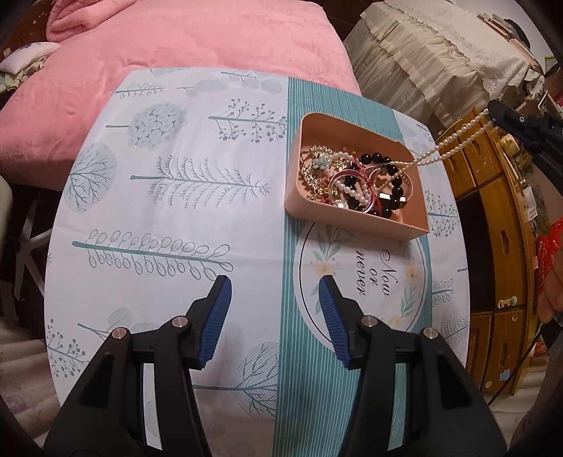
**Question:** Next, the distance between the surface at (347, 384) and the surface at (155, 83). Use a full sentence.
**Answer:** The segment joining the surface at (347, 384) and the surface at (155, 83) has a length of 50.5 cm.

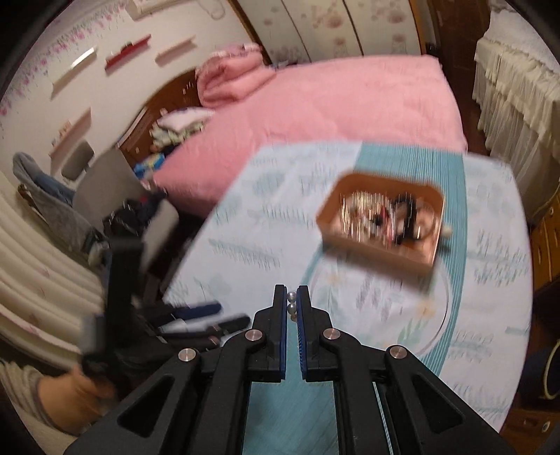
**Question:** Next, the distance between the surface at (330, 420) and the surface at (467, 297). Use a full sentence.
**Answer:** The segment joining the surface at (330, 420) and the surface at (467, 297) has a length of 24.3 cm.

